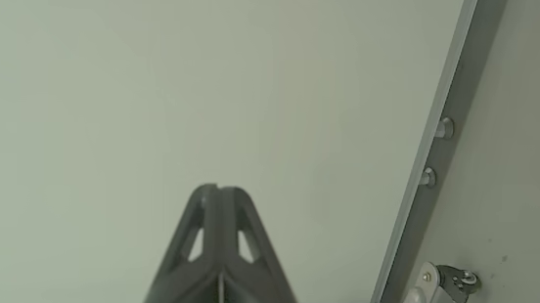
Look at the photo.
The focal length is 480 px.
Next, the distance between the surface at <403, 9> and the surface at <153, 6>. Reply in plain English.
Straight line: 33.6 cm.
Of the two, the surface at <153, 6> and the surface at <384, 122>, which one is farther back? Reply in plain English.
The surface at <384, 122> is the more distant one.
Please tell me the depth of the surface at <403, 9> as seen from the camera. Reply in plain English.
Looks like 67.8 cm.
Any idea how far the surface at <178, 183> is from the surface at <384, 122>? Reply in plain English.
I get 33.3 cm.
